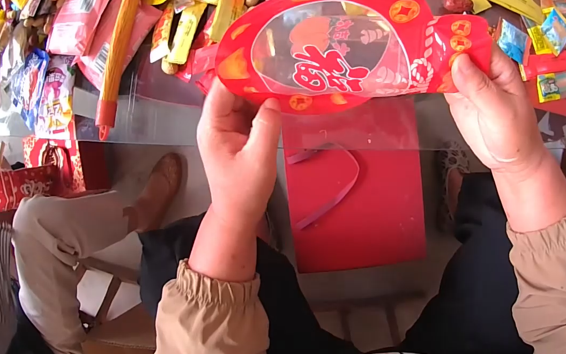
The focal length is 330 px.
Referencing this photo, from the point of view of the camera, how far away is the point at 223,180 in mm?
274

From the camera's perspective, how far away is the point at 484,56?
0.18 m

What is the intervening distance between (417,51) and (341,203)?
402mm

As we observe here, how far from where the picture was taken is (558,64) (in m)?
0.31

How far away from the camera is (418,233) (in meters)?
0.55

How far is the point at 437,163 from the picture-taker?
0.79 meters

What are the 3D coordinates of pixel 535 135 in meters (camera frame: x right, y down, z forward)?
(0.188, -0.026, 0.196)

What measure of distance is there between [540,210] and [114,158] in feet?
3.36

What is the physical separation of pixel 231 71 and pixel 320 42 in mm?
70

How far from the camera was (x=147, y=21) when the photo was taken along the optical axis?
38.8cm

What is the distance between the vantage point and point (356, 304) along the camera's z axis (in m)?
0.83

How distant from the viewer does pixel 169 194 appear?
864mm

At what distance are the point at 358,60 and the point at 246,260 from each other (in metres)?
0.22

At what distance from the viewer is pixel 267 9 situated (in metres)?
0.17

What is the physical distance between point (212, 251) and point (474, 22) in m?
0.28

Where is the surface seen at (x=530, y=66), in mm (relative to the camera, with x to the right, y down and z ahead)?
(315, -137, 320)

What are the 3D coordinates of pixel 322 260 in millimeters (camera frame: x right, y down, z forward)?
(67, 153, 589)
